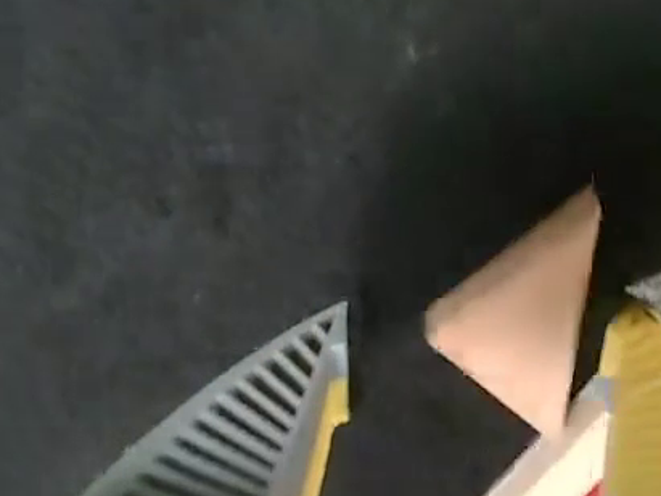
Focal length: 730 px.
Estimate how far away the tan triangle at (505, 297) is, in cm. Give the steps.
Real size: about 2.0 cm
Edge pixels: (453, 288), (583, 312)
Size in the image = sqrt((583 - 453)^2 + (312 - 288)^2) = 132 px
Depth = focal length * real size / size in the image = 730 * 2.0 / 132 = 11.1 cm
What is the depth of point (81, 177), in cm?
10.7
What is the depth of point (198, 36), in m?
0.096
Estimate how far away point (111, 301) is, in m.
0.119
